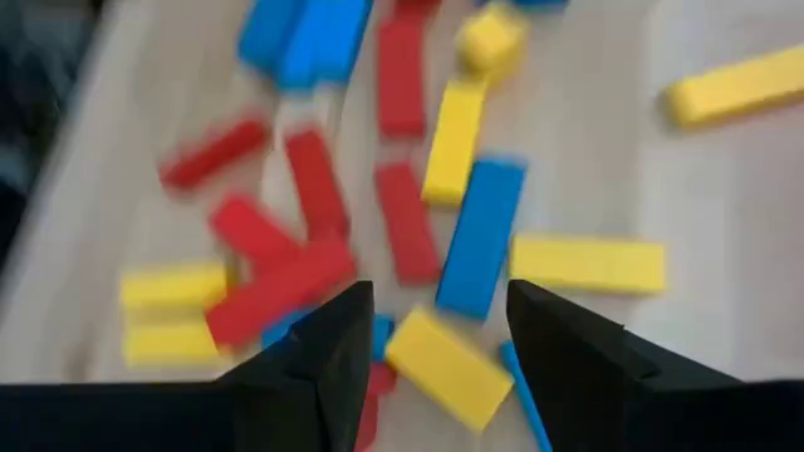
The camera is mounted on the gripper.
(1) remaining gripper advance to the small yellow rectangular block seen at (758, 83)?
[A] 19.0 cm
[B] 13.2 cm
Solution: B
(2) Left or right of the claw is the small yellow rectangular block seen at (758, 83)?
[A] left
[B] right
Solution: B
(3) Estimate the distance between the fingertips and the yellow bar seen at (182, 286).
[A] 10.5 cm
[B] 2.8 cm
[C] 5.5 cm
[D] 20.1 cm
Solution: D
